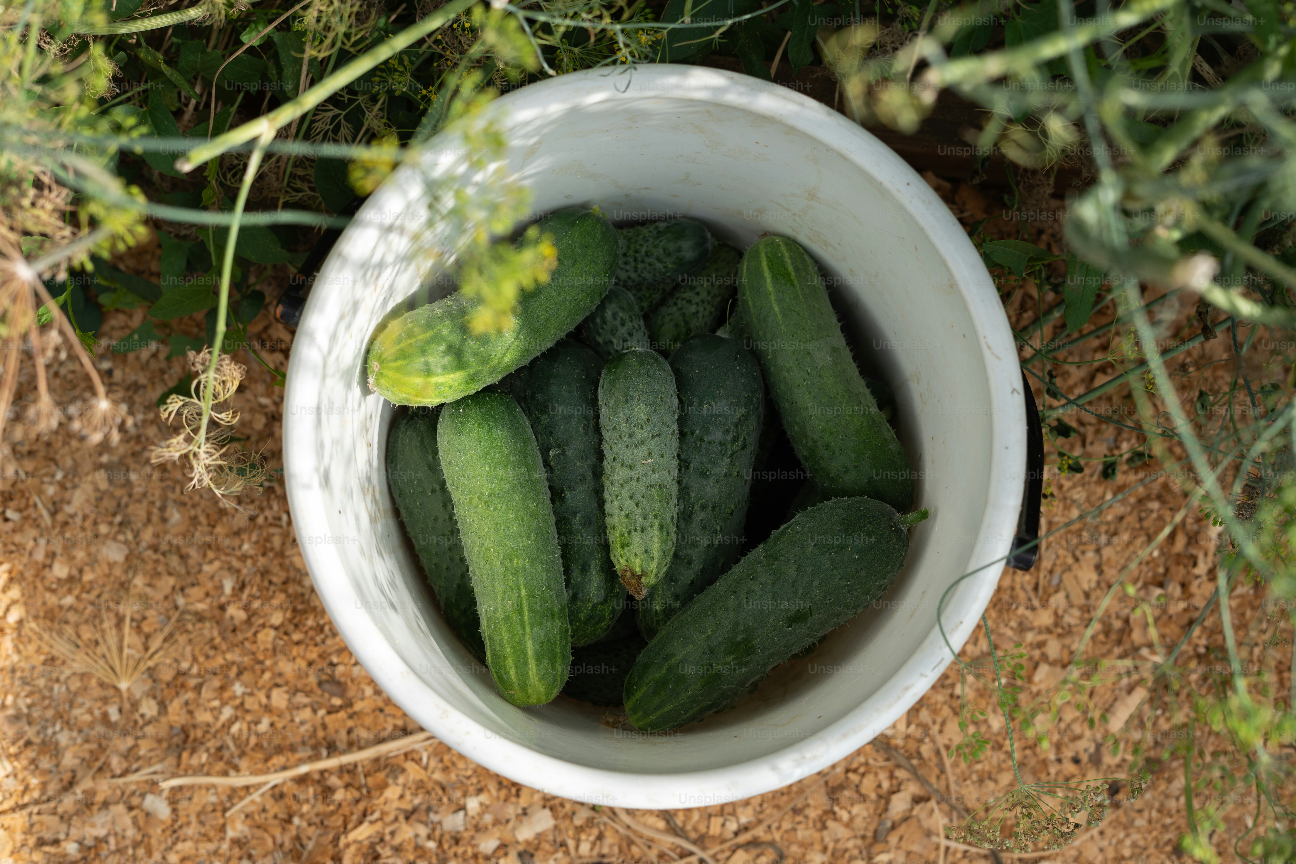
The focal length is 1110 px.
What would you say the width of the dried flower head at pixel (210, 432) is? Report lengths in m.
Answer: It measures about 0.038 m.
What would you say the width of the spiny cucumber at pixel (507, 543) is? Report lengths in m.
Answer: It measures about 0.038 m.
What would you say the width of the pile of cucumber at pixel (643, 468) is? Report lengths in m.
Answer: It measures about 0.228 m.
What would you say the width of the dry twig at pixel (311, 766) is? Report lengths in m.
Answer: It measures about 0.004 m.
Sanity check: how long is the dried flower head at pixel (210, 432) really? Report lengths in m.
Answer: Looks like 0.067 m.
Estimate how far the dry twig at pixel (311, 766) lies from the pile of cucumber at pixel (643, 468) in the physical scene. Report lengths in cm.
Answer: About 28.0 cm apart.
